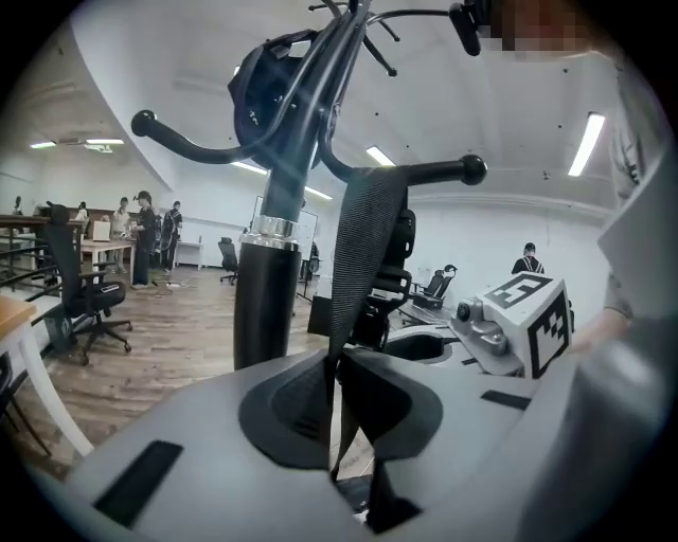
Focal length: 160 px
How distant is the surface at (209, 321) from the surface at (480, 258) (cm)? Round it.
roughly 488 centimeters

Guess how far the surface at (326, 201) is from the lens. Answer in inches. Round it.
Close to 215 inches.

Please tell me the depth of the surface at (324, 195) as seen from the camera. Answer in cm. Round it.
Close to 483 centimeters.

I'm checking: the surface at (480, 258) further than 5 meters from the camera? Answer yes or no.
No

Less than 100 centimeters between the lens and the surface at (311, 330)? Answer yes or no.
No

